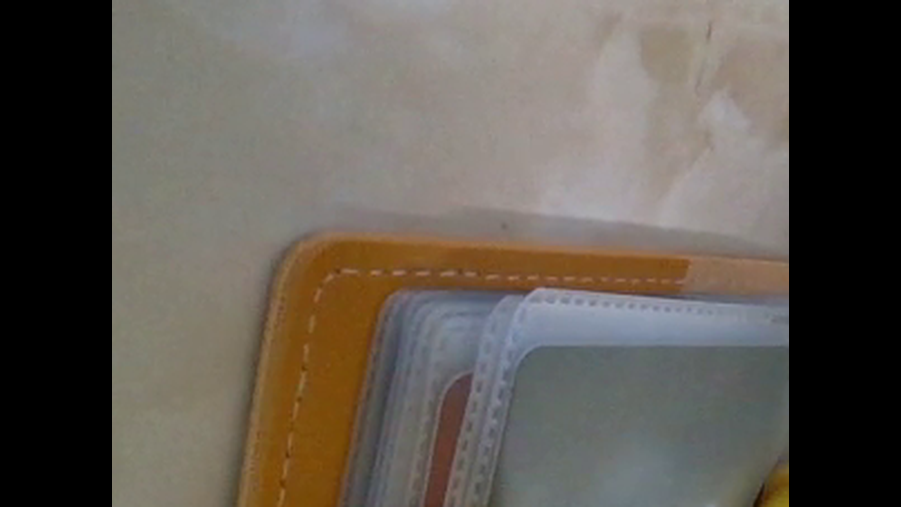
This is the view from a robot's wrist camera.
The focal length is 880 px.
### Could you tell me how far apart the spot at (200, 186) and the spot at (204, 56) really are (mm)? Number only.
11

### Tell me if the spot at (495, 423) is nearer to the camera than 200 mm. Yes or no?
Yes.

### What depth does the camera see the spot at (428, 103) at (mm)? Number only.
86

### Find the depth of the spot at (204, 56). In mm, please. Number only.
71

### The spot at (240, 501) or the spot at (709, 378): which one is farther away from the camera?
spot at (709, 378)

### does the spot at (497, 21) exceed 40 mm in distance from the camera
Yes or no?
Yes.

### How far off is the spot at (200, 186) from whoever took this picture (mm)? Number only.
74

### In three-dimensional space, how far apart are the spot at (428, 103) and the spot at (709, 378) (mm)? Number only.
55

